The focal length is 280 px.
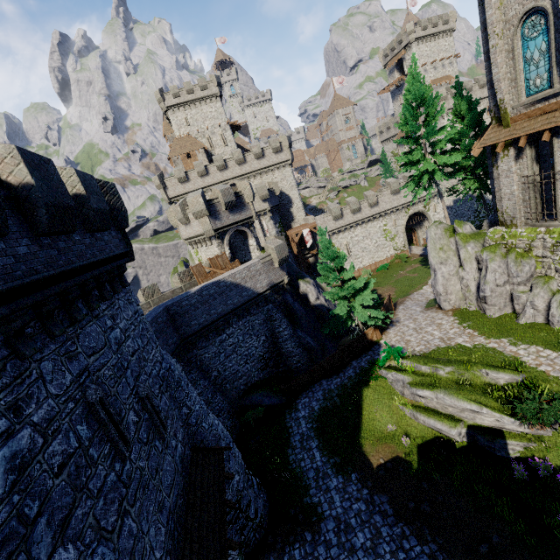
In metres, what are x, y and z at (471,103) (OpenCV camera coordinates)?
(15.88, -14.64, 23.25)

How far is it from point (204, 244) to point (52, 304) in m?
21.1

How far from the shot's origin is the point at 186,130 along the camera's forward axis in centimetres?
5144

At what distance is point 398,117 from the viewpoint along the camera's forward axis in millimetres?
60344

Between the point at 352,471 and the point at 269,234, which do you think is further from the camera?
the point at 269,234

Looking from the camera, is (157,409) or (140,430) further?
(157,409)

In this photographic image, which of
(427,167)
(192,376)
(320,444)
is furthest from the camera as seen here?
(427,167)

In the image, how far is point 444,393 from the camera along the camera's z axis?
14289 millimetres

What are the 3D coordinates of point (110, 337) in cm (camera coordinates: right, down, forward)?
(-517, 175, 855)

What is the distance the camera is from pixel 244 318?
885 inches

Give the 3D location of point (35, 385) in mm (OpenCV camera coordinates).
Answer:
(-4582, 1975, 5246)

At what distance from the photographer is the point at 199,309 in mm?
19438

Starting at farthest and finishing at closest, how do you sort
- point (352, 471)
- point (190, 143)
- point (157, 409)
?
1. point (190, 143)
2. point (352, 471)
3. point (157, 409)

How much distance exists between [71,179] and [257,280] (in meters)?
15.5

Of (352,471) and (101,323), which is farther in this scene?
(352,471)

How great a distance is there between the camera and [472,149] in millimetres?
23797

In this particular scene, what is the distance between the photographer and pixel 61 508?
15.8 ft

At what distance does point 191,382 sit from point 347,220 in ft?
106

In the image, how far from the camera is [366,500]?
43.5 feet

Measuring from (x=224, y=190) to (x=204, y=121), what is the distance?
35377mm

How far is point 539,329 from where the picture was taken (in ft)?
53.4

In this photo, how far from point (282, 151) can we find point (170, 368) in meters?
40.1

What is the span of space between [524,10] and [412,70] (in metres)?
7.84
